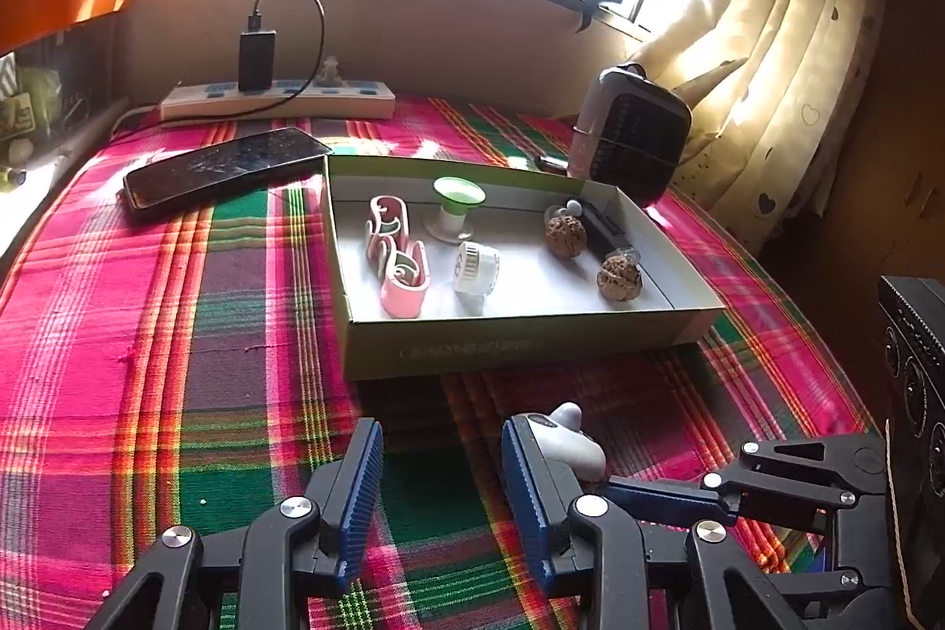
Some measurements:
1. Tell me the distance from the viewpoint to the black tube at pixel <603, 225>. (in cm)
28.2 centimeters
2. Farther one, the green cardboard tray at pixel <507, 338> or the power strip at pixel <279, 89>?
the power strip
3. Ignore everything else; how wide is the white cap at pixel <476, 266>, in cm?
2.2 centimeters
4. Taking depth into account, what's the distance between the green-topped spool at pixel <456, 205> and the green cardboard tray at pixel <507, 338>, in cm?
10.5 centimeters
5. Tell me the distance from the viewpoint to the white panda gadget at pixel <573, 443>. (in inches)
5.4 inches
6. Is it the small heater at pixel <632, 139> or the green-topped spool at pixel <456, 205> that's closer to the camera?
the green-topped spool
